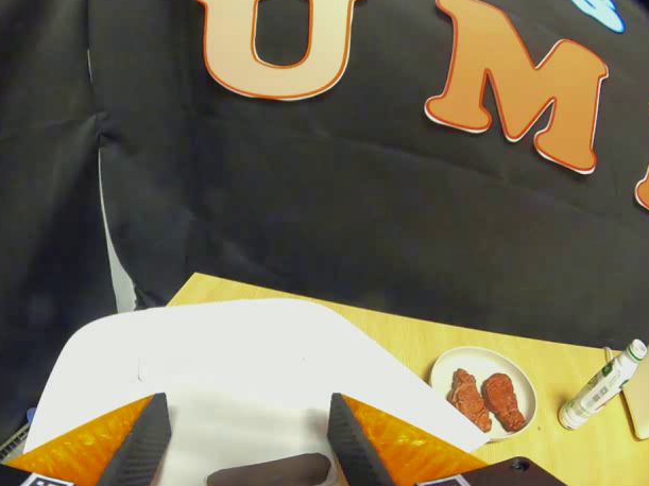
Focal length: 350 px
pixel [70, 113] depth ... 0.533 m
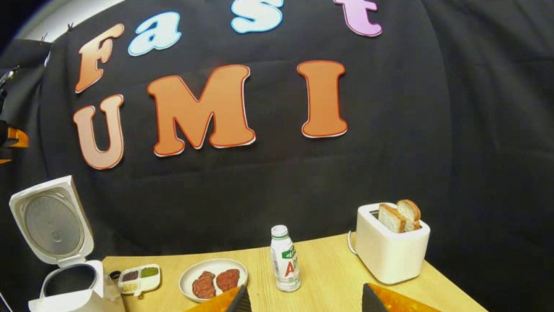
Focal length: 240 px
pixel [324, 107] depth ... 0.756 m
